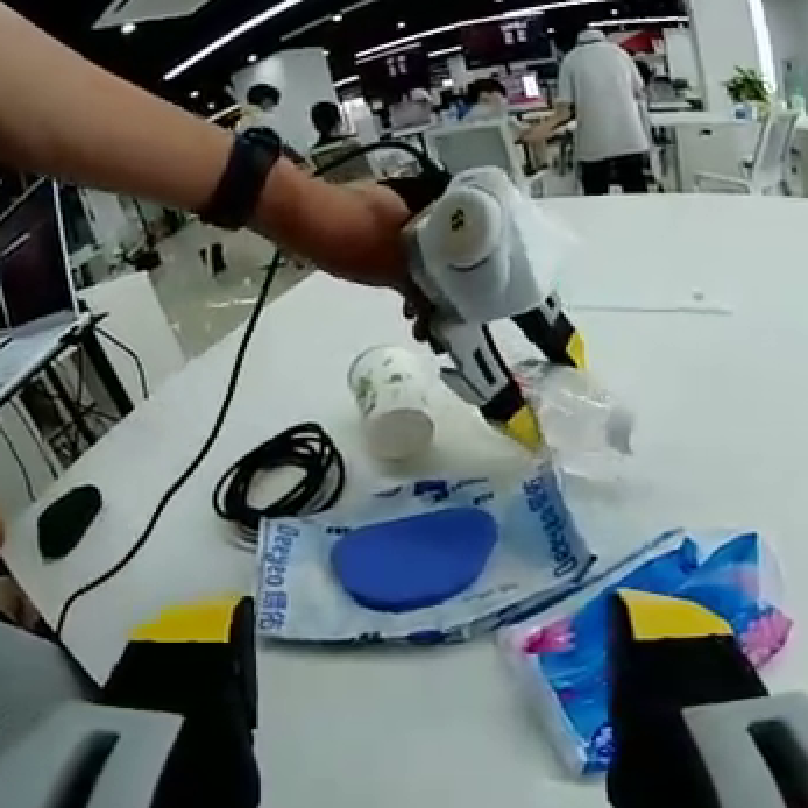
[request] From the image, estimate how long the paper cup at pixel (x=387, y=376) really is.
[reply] approximately 3.7 inches
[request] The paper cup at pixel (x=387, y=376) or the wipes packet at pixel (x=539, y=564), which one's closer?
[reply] the wipes packet
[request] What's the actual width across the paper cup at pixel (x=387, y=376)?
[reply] approximately 2.2 inches
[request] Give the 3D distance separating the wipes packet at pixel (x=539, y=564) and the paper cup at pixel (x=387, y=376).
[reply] approximately 7.7 inches
